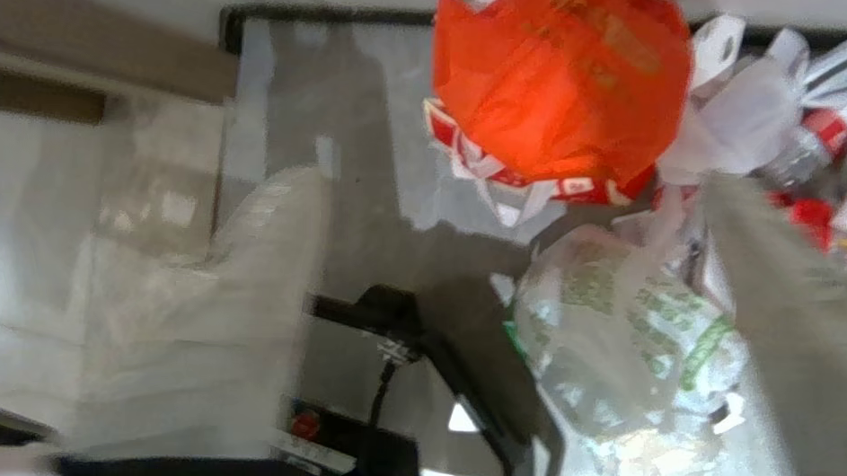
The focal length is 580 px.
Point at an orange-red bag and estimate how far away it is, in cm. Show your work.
Pixel: (560, 74)
Edges: (434, 70), (689, 75)
Size in the image = sqrt((689 - 434)^2 + (75 - 70)^2) = 255 px
Physical size ≈ 23.7 cm
Distance = focal length * physical size / size in the image = 580 * 23.7 / 255 = 53.9 cm
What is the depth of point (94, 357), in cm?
104.0
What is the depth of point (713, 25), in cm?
67.4
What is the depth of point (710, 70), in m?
0.675
